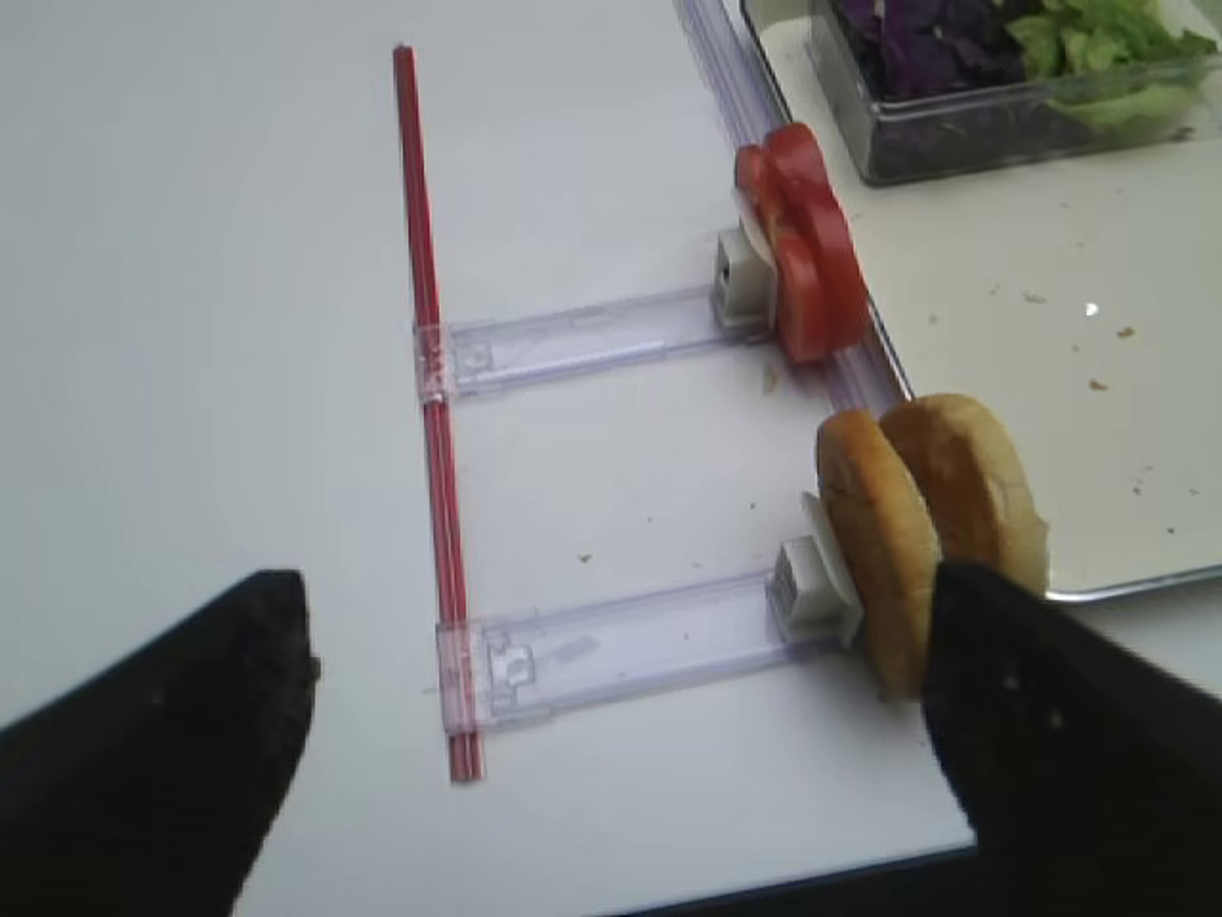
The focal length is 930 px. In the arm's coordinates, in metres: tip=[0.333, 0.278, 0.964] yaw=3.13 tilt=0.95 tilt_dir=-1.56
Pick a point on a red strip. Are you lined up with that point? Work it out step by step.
Red strip: pixel (443, 495)
Where the gripper would land, going straight down: (635, 863)
Gap right in the picture: about -0.074 m
Gap up in the picture: about 0.133 m
Picture right, in the arm's axes = (cos(yaw), sin(yaw)) = (cos(3.13), sin(3.13)) = (-1.000, 0.012)
Picture up, in the arm's axes = (-sin(yaw), cos(yaw)) = (-0.012, -1.000)
Move = gap right * picture right + gap up * picture up = -0.074 * (-1.000, 0.012) + 0.133 * (-0.012, -1.000) = (0.072, -0.134) m
Target = tip + move = (0.333, 0.278) + (0.072, -0.134) = (0.405, 0.144) m
Distance to move = sqrt(0.072^2 + (-0.134)^2) = 0.152 m
Lined up (within 0.02 m)? 0.152 >= 0.02, so no
